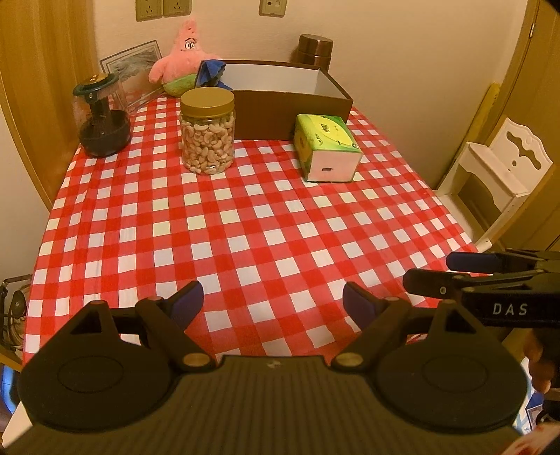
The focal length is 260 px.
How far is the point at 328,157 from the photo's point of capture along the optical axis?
44.6 cm

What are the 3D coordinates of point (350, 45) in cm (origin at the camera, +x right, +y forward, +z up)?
(29.1, 78.5, 66.0)

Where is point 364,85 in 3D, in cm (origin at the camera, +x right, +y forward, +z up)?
(38.3, 93.8, 57.0)

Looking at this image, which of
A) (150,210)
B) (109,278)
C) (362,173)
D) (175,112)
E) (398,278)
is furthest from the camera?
(175,112)

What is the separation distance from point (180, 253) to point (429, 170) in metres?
1.71

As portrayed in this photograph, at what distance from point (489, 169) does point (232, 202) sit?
39.12 inches

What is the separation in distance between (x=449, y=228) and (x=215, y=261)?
18.03 inches

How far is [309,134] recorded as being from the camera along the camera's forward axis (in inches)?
18.05

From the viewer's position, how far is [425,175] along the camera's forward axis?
1545 millimetres

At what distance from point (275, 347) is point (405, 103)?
4.062 ft

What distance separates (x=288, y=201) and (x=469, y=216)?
3.656 ft

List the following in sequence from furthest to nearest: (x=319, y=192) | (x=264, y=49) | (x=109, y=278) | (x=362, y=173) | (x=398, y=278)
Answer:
1. (x=264, y=49)
2. (x=362, y=173)
3. (x=319, y=192)
4. (x=398, y=278)
5. (x=109, y=278)

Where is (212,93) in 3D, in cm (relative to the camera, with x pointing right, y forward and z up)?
(-10.6, 40.9, 22.5)

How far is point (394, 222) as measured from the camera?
447 mm

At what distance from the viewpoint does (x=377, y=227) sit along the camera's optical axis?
0.43 meters

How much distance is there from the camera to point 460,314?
0.07 metres

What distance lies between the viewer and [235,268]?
1.143 ft

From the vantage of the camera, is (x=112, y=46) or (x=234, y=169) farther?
(x=112, y=46)

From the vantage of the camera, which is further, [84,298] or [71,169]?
[71,169]

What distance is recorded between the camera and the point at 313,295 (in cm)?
33.4

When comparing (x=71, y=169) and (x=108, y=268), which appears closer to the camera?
(x=108, y=268)

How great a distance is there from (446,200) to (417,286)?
116.9 centimetres

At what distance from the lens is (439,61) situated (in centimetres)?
88.7
